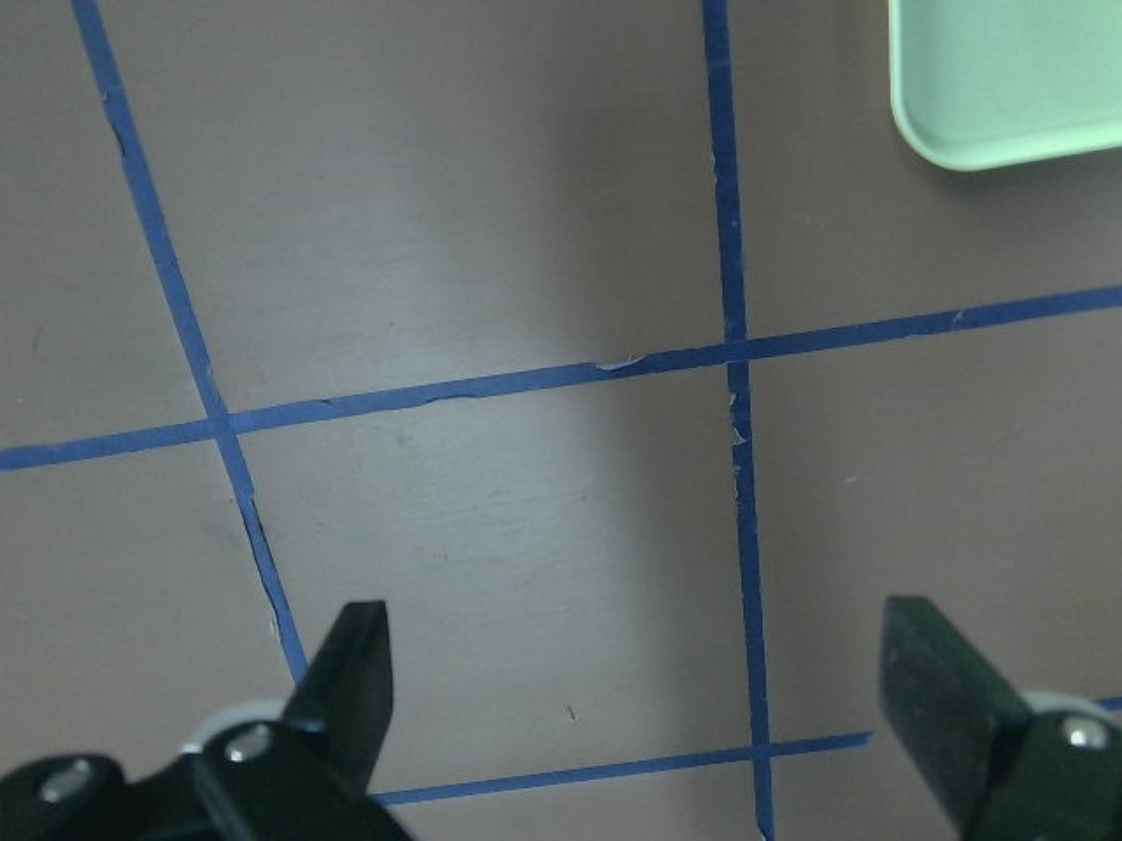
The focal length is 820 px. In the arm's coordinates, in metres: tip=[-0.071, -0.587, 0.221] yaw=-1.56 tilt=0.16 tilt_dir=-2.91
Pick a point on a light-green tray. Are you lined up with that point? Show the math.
Light-green tray: at (1003, 83)
Going straight down, the gripper lands at: (592, 328)
Error right in the picture: about 0.167 m
Error up in the picture: about 0.099 m
Picture right, in the arm's axes = (cos(yaw), sin(yaw)) = (cos(-1.56), sin(-1.56)) = (0.011, -1.000)
Picture up, in the arm's axes = (-sin(yaw), cos(yaw)) = (1.000, 0.011)
Move = error right * picture right + error up * picture up = 0.167 * (0.011, -1.000) + 0.099 * (1.000, 0.011) = (0.101, -0.166) m
New position = tip + move = (-0.071, -0.587) + (0.101, -0.166) = (0.030, -0.753) m
Distance to move = sqrt(0.101^2 + (-0.166)^2) = 0.194 m
Lined up (within 0.02 m)? 0.194 >= 0.02, so no
